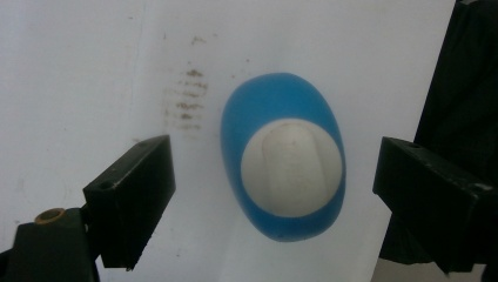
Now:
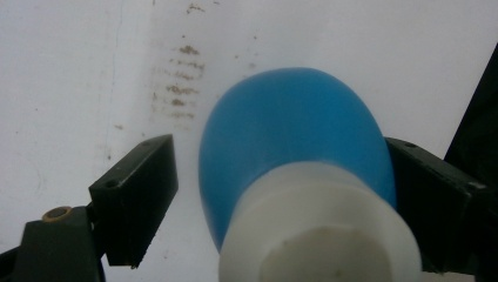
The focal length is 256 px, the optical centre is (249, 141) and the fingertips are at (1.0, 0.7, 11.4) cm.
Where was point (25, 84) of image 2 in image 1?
[56, 108]
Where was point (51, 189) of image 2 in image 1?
[75, 199]
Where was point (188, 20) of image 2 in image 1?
[193, 50]
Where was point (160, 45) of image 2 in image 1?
[170, 70]
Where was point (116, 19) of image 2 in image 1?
[134, 52]
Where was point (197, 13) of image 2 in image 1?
[200, 44]
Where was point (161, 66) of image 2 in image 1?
[171, 87]
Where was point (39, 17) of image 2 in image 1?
[70, 53]
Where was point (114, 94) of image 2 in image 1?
[132, 113]
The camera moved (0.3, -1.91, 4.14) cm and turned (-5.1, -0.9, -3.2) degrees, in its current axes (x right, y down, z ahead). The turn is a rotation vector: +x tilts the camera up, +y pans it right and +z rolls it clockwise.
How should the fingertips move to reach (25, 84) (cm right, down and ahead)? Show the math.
In image 1: (56, 108)
Lens distortion: small
Corrected for the turn = (56, 108) rotated by (5.1, 0.9, 3.2) degrees = (62, 74)
Shift in x = 62 - 25 = 37 px
Pixels from centre = 62 - 249 = -187 px
Depth = (focal length * move right - pixels from centre * move ahead) / shift = (256 * 0.3 - (-187) * 4.14) / 37 = (76.8 - (-774.18)) / 37 = 850.98 / 37 = 23.0 cm
Right of the camera ≈ -20.4 cm
Down from the camera ≈ -5.2 cm
From the fingertips = (right, down, depth) - fingertips = (-20.4, -5.2, 23.0) - (1.0, 0.7, 11.4) = (-21.4, -5.9, 11.6) cm
Between the fingers? no
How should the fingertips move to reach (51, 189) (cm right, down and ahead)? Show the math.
In image 1: (75, 199)
Lens distortion: small
Corrected for the turn = (75, 199) rotated by (5.1, 0.9, 3.2) degrees = (81, 166)
Shift in x = 81 - 51 = 30 px
Pixels from centre = 81 - 249 = -168 px
Depth = (focal length * move right - pixels from centre * move ahead) / shift = (256 * 0.3 - (-168) * 4.14) / 30 = (76.8 - (-695.52)) / 30 = 772.32 / 30 = 25.7 cm
Right of the camera ≈ -20.1 cm
Down from the camera ≈ 5.0 cm
From the fingertips = (right, down, depth) - fingertips = (-20.1, 5.0, 25.7) - (1.0, 0.7, 11.4) = (-21.1, 4.3, 14.3) cm
Between the fingers? no
